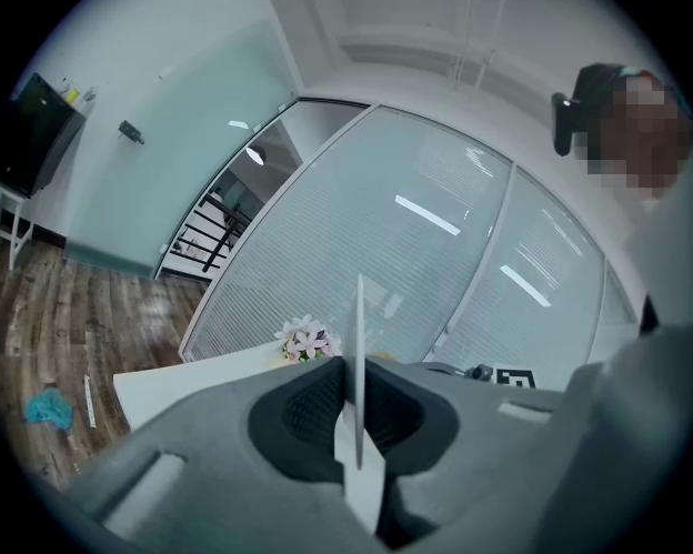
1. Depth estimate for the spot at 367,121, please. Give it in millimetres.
About 946 millimetres.
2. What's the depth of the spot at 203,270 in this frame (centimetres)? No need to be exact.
About 182 centimetres.
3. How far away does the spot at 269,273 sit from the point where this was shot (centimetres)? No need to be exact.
About 81 centimetres.
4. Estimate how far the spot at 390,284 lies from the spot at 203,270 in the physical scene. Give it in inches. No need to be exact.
About 92 inches.
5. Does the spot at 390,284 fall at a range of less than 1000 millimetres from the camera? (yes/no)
Yes.
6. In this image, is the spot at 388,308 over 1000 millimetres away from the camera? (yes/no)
No.
